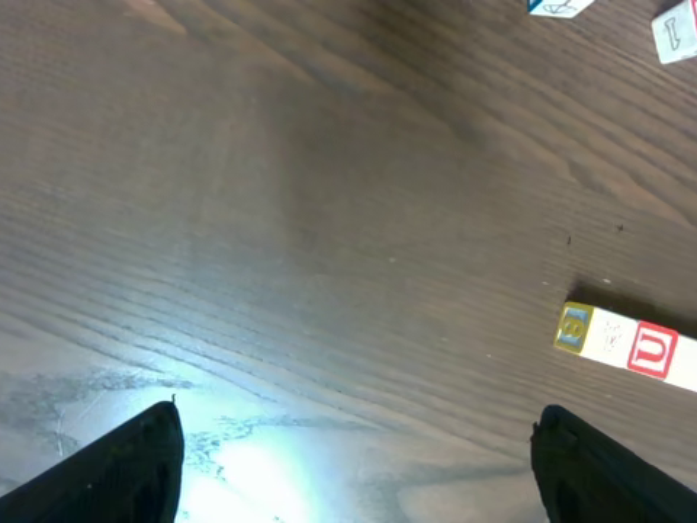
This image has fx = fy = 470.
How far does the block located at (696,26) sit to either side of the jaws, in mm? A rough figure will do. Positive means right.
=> 201
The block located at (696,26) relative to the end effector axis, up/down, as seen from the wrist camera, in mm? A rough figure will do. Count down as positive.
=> -76
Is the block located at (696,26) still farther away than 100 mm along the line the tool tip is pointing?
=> Yes.
